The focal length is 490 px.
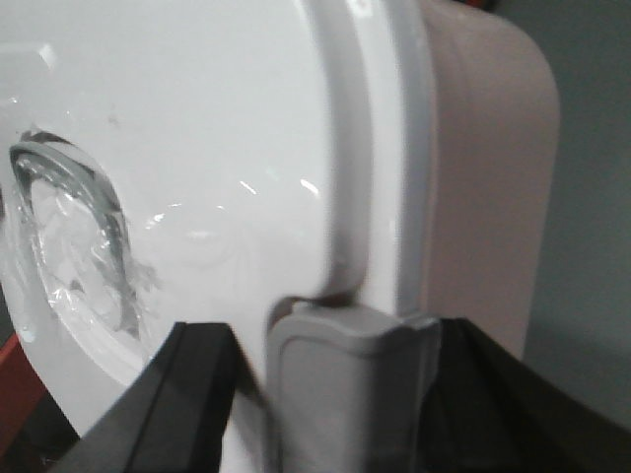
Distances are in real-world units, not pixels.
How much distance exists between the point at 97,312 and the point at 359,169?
12.3cm

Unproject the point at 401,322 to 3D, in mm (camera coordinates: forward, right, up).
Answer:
(84, 15, -18)

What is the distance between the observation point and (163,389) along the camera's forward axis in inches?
3.27

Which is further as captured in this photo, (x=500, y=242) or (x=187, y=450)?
(x=500, y=242)

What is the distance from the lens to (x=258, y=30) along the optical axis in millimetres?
80

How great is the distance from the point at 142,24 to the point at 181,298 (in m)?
0.064

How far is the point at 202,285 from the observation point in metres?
0.117

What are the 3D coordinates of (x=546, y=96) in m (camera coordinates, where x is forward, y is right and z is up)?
(0.108, 0.051, 0.027)

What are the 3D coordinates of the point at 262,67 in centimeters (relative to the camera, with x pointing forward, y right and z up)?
(8.1, -0.8, 2.5)

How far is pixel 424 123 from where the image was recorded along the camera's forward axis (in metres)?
0.082

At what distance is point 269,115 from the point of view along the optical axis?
8.6 cm

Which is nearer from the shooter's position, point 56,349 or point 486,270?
point 486,270

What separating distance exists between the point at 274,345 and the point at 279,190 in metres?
0.030

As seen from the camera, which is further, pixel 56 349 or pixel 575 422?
pixel 56 349

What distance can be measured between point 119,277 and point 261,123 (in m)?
0.083

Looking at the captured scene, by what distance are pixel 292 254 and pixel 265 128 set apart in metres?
0.024

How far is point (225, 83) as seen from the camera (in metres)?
0.092

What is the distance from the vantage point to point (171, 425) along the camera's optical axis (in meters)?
0.074

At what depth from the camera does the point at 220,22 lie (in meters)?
0.086

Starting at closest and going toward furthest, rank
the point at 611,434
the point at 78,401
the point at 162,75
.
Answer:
the point at 611,434 < the point at 162,75 < the point at 78,401

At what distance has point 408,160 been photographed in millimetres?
82

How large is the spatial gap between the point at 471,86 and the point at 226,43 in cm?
4.5

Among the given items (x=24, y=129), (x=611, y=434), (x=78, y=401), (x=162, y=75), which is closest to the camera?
(x=611, y=434)
